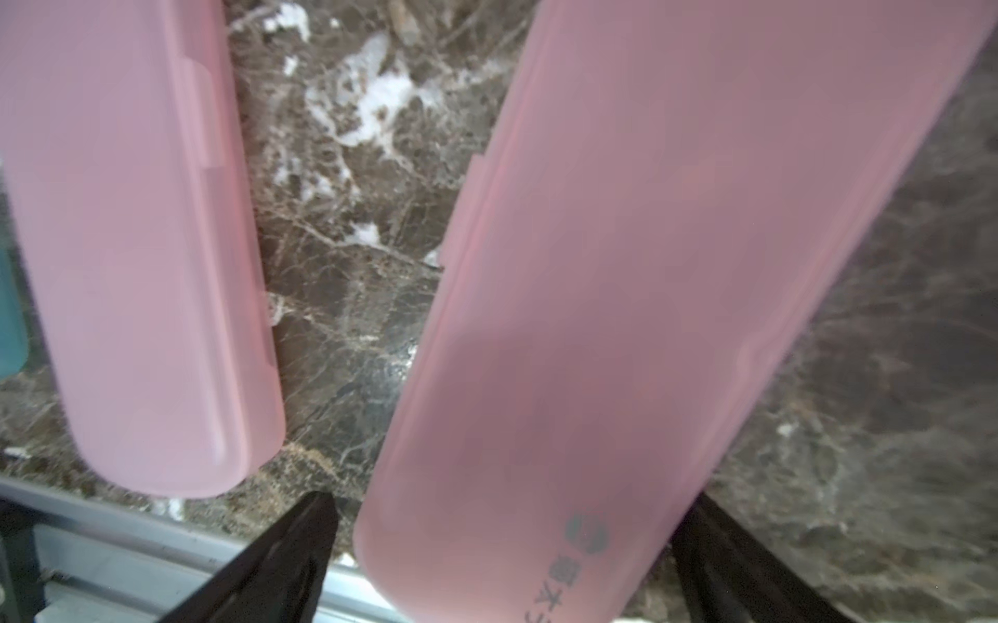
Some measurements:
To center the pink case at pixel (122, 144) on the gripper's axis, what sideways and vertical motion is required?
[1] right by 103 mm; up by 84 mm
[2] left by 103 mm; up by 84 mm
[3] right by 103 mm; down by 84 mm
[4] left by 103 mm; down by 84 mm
[2]
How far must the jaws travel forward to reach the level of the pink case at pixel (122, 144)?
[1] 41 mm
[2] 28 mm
[1]
